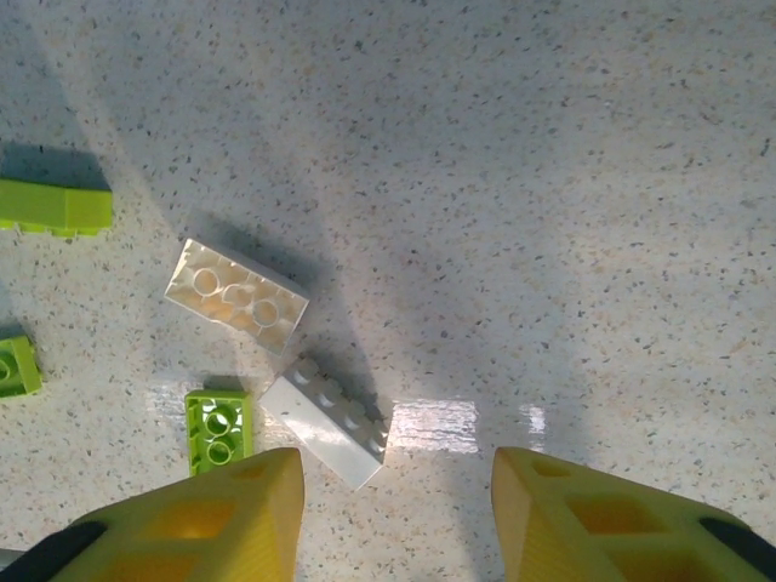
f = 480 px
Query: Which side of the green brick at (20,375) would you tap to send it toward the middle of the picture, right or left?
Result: Left
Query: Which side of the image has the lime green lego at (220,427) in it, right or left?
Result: Left
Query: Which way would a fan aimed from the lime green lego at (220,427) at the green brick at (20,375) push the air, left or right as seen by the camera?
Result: Left
